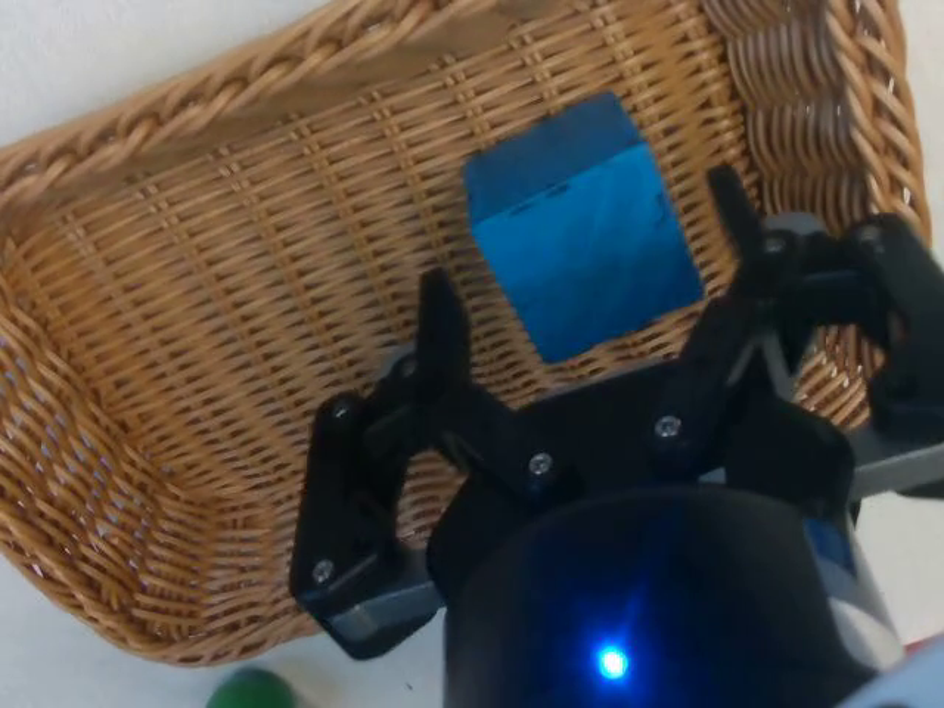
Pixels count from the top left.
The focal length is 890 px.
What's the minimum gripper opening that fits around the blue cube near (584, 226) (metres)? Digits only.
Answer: 0.050
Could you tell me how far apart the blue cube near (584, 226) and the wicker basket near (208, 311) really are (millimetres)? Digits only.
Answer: 140
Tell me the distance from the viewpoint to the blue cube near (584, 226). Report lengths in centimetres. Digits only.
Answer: 23.8
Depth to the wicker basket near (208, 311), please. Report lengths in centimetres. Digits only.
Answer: 30.8
